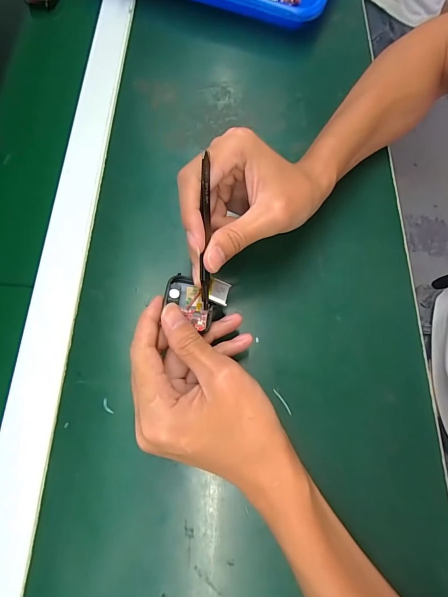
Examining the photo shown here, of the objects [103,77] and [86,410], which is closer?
[86,410]

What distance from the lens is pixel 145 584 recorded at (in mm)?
233

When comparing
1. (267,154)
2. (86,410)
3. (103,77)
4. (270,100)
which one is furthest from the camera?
(103,77)

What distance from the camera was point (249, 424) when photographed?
204 millimetres

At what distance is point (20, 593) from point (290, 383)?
0.764 feet

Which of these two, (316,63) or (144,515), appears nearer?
(144,515)

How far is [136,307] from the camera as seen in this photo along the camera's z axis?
293 mm

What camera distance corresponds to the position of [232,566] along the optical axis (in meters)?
0.24

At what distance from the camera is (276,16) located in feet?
1.29

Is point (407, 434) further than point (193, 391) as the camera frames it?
Yes

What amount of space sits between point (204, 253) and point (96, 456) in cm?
17.2

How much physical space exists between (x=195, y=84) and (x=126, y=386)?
1.112 ft

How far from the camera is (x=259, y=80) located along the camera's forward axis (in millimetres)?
389

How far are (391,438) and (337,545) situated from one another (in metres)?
0.10

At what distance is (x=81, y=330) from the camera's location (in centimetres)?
28.5

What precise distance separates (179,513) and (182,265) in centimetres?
19.4

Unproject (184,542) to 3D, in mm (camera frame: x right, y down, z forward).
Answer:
(-28, 171, 241)

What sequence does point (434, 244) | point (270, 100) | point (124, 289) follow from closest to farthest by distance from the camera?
point (124, 289) < point (270, 100) < point (434, 244)

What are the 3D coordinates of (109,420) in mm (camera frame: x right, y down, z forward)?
(-89, 94, 264)

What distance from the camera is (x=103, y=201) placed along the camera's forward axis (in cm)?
32.6

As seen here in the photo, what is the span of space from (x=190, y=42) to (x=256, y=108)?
13.5 centimetres

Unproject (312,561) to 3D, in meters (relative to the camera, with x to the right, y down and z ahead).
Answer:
(0.049, 0.147, 0.193)

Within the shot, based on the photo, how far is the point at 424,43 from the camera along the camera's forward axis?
1.062 feet
